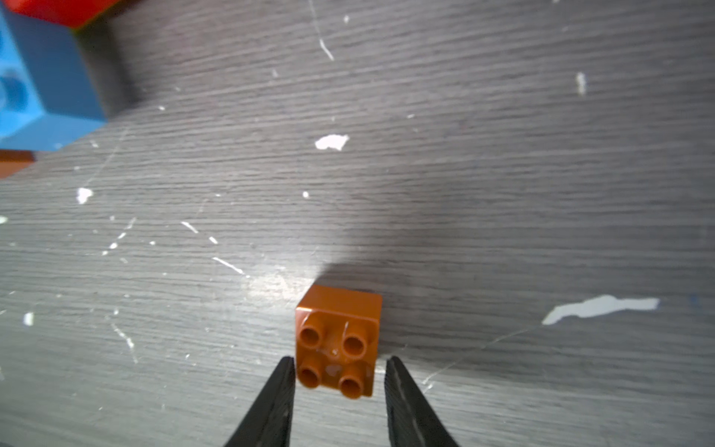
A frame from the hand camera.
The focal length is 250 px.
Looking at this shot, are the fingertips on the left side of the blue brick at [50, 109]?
No

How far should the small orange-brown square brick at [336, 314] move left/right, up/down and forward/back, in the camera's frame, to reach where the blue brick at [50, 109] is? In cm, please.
left 9.6, up 6.6 and back 0.6

